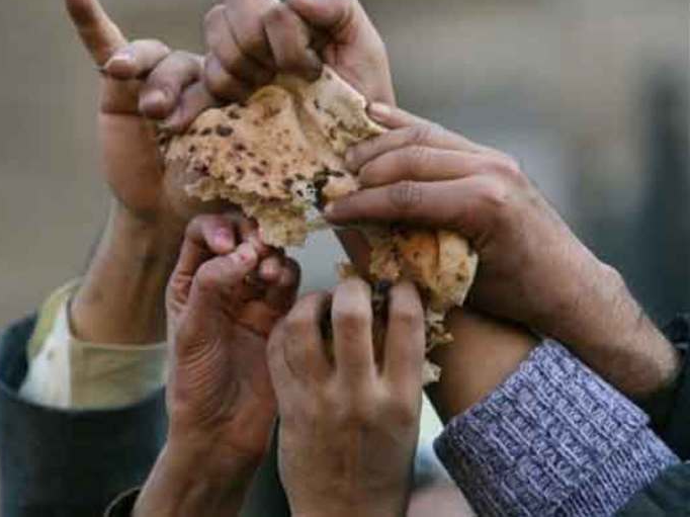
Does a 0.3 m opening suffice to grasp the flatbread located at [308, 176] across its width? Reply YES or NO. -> YES
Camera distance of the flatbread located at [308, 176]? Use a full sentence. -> The distance between the lens and the flatbread located at [308, 176] is 2.03 m.
